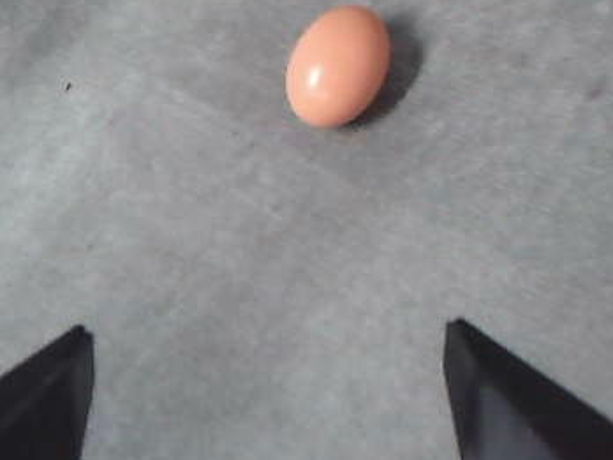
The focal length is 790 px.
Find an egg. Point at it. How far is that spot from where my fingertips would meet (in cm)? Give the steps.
Where the fingertips would meet: pixel (274, 348), depth: about 12.3 cm
Egg: pixel (337, 66), depth: about 34.2 cm
Forward = object depth - fingertip depth = 34.2 - 12.3 = 21.9 cm
Right of the fingertips: about 2.9 cm
Down from the fingertips: about -6.9 cm
Total distance = sqrt(forward^2 + right^2 + down^2) = sqrt(21.9^2 + 2.9^2 + (-6.9)^2) = 23.1 cm
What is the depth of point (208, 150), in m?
0.40
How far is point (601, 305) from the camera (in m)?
0.30
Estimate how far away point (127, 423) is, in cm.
35.6
